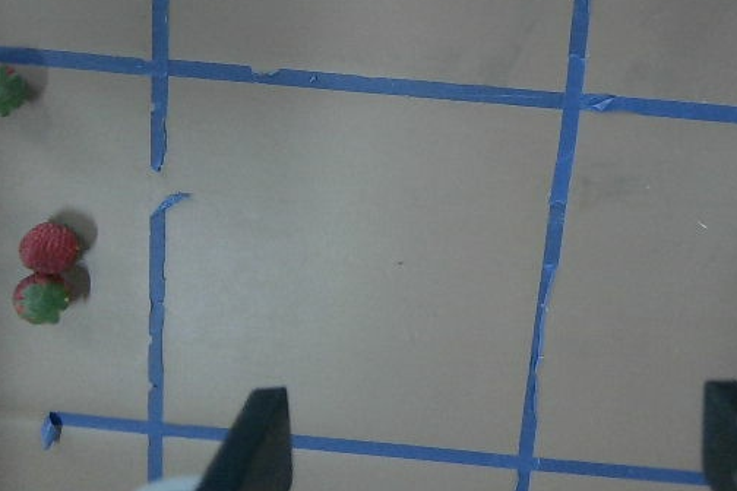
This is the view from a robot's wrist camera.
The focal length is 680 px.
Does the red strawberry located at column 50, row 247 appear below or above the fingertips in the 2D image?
Above
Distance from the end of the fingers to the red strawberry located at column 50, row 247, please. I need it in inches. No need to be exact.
About 14 inches
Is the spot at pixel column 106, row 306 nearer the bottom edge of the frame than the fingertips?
No
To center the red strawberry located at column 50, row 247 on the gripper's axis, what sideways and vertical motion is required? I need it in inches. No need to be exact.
10 inches to the left, 1 inch down
